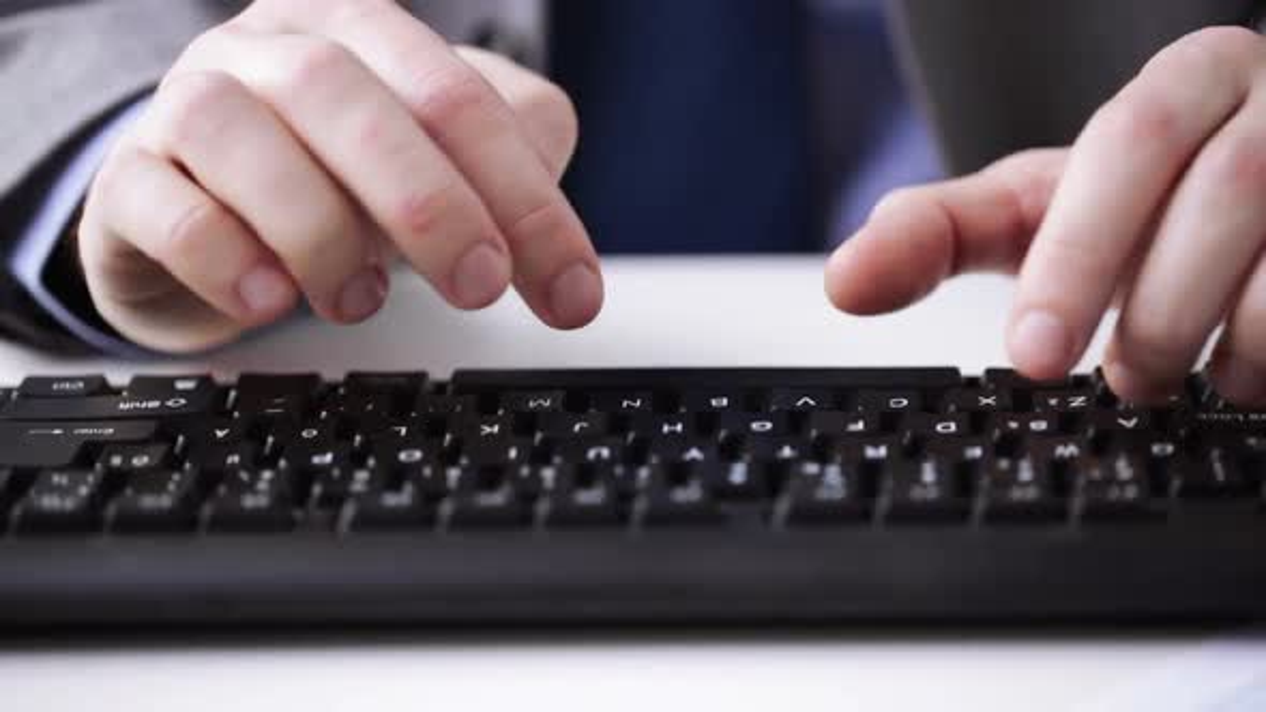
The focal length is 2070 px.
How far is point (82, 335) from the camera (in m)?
0.551
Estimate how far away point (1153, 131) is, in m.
0.436
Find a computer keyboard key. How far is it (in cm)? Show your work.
Location: (389, 511)
Edges: (344, 513), (434, 509)
Span in pixels = √((434 - 344)² + (513 - 509)²) = 90 px
Actual span ≈ 1.7 cm
Distance from the camera = focal length × actual span / span in pixels = 2070 × 1.7 / 90 = 39.1 cm
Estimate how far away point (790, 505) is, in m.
0.386
